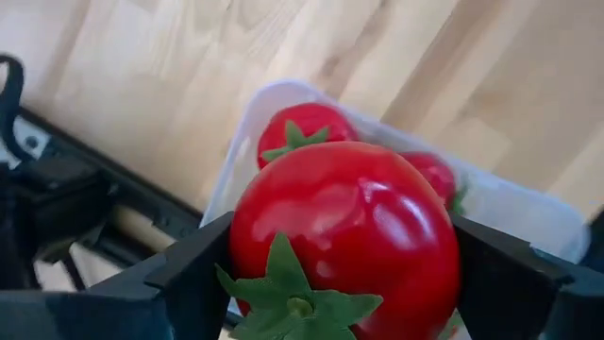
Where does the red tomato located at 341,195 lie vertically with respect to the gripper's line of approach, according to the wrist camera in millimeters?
25 up
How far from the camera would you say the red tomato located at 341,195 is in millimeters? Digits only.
73
